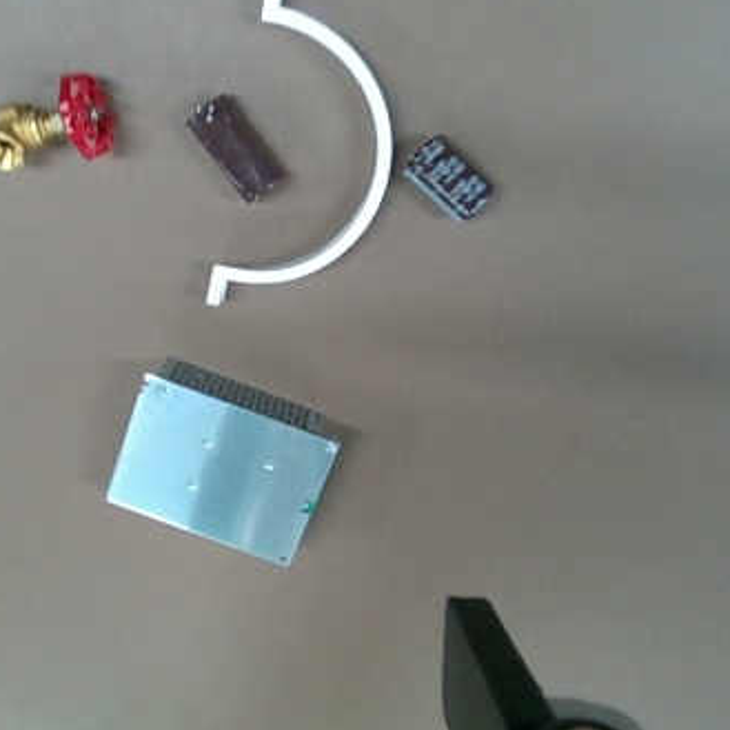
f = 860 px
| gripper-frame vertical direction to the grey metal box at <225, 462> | down |
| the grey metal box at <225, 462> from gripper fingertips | 39 centimetres |
